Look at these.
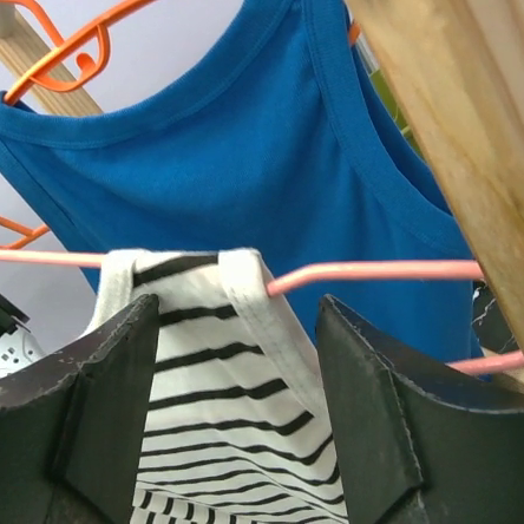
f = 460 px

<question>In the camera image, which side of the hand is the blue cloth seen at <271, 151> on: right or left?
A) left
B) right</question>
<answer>B)</answer>
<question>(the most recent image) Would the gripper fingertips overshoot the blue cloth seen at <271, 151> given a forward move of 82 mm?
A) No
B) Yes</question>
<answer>A)</answer>
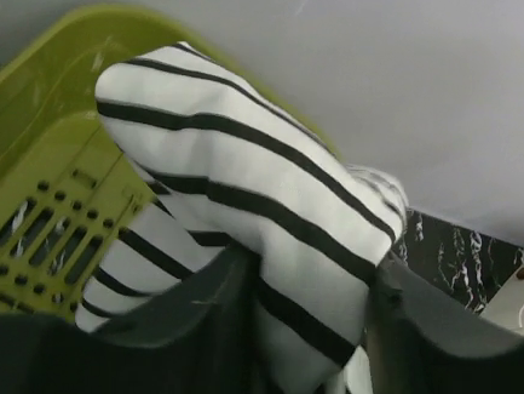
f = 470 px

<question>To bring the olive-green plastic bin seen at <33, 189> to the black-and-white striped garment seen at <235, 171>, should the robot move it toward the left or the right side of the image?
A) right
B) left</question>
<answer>A)</answer>
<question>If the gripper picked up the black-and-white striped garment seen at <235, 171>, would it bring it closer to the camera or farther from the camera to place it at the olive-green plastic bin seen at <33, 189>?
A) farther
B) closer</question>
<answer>A)</answer>
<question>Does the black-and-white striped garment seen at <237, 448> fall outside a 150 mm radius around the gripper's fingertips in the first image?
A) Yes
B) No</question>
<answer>B)</answer>
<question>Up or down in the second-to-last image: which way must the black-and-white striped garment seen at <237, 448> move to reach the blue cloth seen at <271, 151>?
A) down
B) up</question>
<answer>B)</answer>
